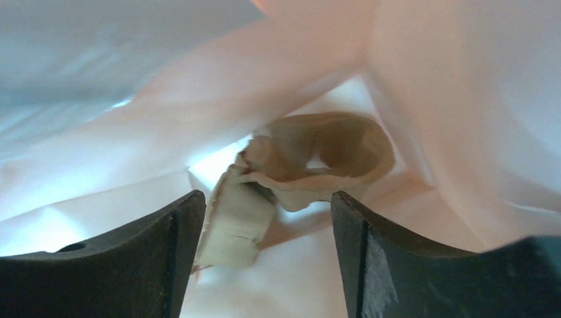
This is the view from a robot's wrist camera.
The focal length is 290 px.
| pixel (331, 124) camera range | 8.5 inches. |
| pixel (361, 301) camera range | 3.8 inches. |
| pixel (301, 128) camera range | 8.6 inches. |
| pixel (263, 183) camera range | 7.3 inches. |
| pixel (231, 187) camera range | 7.9 inches. |
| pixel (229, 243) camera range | 8.8 inches. |
